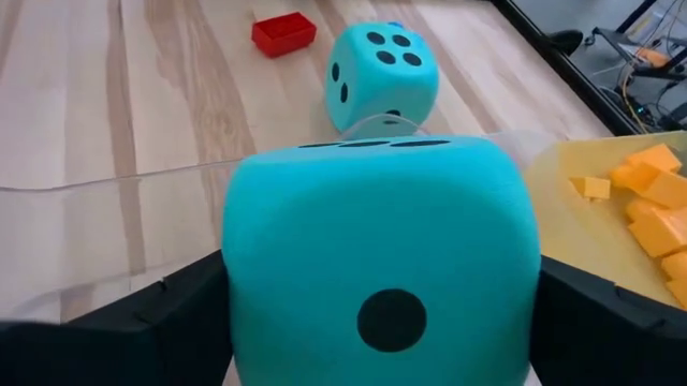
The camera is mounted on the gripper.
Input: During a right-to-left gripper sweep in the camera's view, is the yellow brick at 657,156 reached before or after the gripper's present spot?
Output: before
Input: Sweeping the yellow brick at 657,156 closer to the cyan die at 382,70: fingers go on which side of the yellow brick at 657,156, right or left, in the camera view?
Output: right
